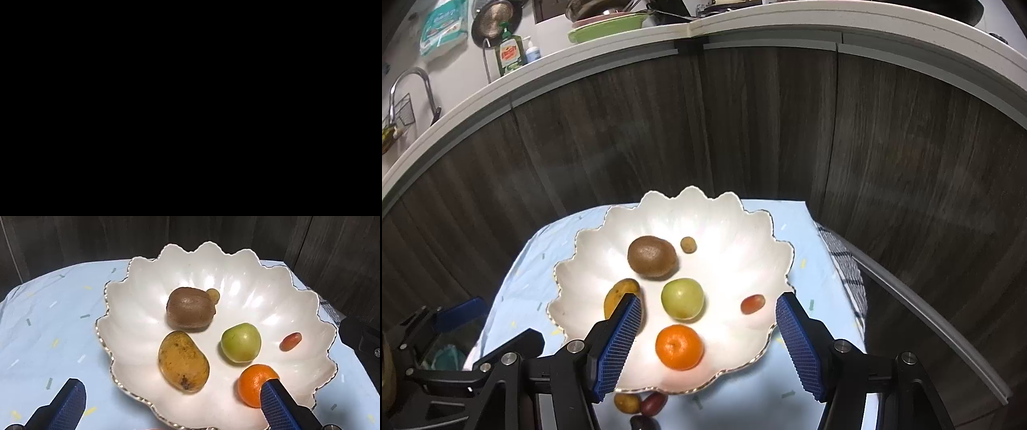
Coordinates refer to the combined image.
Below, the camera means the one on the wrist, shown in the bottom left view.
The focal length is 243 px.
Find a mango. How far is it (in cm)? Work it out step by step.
Pixel: (182, 361)
Edge pixels: (163, 340), (201, 388)
Span in pixels = sqrt((201 - 163)^2 + (388 - 340)^2) = 61 px
True span ≈ 6.7 cm
Distance from the camera = focal length * true span / span in pixels = 243 * 6.7 / 61 = 26.7 cm
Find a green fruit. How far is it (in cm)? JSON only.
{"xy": [241, 342], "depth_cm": 26.1}
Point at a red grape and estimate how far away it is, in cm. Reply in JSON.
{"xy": [290, 341], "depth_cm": 28.8}
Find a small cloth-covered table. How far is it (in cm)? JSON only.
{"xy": [38, 347], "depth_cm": 28.8}
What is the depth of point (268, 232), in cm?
47.8
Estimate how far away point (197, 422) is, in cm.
20.5
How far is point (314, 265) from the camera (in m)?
0.43
